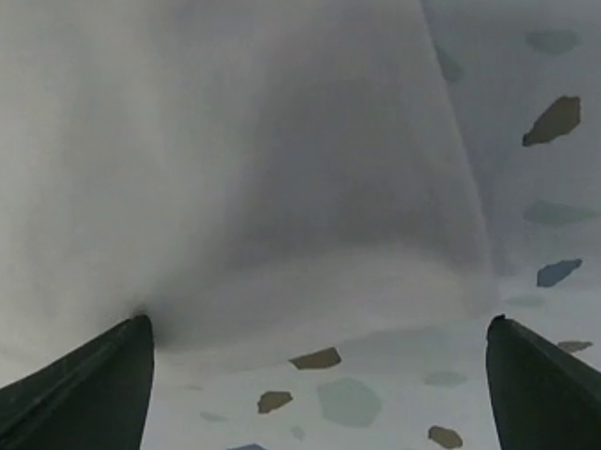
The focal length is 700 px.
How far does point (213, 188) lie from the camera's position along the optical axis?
0.479 feet

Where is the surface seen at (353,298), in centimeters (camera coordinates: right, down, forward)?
(1.3, 1.8, 16.5)

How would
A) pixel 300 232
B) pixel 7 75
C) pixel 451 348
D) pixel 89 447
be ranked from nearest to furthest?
pixel 89 447 → pixel 7 75 → pixel 300 232 → pixel 451 348

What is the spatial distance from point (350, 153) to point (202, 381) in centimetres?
8.7

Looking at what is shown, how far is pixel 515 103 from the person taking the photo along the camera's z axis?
12.8 centimetres

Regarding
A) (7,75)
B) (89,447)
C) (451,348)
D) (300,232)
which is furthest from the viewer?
(451,348)

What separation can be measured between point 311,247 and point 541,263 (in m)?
0.052

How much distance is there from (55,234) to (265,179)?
0.167 feet

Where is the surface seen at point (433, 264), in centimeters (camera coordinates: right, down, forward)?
(3.0, 0.9, 15.6)

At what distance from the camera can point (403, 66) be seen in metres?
0.124

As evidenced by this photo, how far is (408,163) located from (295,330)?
57 mm

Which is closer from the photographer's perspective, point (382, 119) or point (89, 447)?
point (89, 447)

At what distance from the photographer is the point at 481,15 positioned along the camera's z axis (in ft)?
0.384

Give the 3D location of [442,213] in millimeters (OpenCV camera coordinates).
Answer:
(30, -2, 146)

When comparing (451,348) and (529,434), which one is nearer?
(529,434)

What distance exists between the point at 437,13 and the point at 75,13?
62 mm

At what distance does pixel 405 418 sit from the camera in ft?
0.649

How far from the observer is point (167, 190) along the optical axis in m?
0.147

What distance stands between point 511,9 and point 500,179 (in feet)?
0.119

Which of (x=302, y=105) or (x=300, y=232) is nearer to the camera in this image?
(x=302, y=105)

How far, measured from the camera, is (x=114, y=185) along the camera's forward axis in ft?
0.483

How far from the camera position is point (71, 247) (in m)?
0.160

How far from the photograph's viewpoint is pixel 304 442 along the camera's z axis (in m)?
0.209
